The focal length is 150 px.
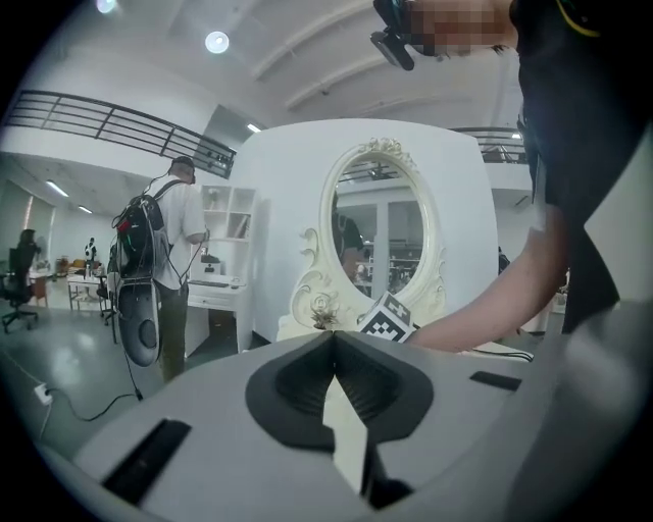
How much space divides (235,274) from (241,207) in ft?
2.907

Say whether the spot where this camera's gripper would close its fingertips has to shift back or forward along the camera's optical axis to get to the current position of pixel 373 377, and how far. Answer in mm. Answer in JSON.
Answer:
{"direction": "back", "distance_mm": 46}

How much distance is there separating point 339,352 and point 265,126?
4.436m

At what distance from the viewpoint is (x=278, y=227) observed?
159.8 centimetres

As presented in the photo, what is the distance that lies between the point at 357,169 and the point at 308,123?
1630 mm

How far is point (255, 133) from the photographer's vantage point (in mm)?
2228

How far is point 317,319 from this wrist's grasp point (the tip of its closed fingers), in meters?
0.312

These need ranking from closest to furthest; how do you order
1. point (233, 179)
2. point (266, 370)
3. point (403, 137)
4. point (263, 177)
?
point (266, 370) < point (403, 137) < point (263, 177) < point (233, 179)

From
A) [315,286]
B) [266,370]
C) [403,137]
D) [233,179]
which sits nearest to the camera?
[266,370]

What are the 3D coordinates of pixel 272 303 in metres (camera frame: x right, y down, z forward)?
(-0.584, 0.478, 1.555)

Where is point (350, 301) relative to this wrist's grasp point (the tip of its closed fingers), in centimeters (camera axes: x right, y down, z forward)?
(6.7, 8.8, 38.4)

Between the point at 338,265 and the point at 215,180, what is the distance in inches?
117.02

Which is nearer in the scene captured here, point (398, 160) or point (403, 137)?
point (398, 160)

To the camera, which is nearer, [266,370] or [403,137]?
[266,370]

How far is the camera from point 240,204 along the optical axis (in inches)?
61.97

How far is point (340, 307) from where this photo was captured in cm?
48.7

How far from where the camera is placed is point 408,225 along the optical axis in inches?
24.43

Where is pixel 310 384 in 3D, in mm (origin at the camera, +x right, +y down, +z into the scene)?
(-10, 74, 75)

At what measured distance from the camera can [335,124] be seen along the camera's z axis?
127.7 centimetres

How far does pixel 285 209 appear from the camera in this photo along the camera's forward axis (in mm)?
1559

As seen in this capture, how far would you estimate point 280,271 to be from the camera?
60.15 inches

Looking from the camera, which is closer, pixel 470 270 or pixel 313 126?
pixel 470 270

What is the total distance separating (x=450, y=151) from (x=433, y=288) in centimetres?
88.0

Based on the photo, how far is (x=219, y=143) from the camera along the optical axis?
2.258m

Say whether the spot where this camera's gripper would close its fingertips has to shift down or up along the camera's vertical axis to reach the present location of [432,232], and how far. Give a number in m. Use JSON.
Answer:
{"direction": "up", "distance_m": 0.165}

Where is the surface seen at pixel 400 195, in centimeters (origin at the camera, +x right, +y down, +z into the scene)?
(32.2, -28.2, 61.7)

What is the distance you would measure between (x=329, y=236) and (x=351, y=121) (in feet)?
4.711
